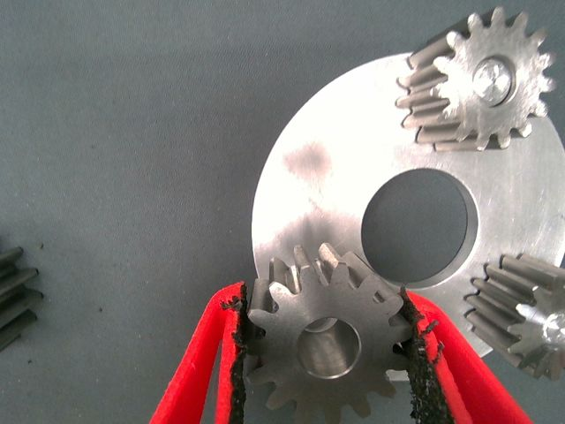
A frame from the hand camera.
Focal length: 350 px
- proximity winner the round steel plate at (327, 177) vs the smaller gear at (371, 353): the smaller gear
- deeper object, the surface at (182, 231) vs the surface at (282, 391): the surface at (182, 231)
- the surface at (289, 271) camera range: 9 centimetres
- distance between the round steel plate at (327, 177) and the smaller gear at (371, 353): 8 centimetres
- dist the surface at (192, 385) to the surface at (83, 238): 10 centimetres
- the surface at (192, 385) depth: 7 centimetres
- estimated 3D distance, the surface at (199, 393) to the surface at (182, 231): 9 centimetres
- the surface at (132, 96) to the surface at (282, 391) dist: 12 centimetres
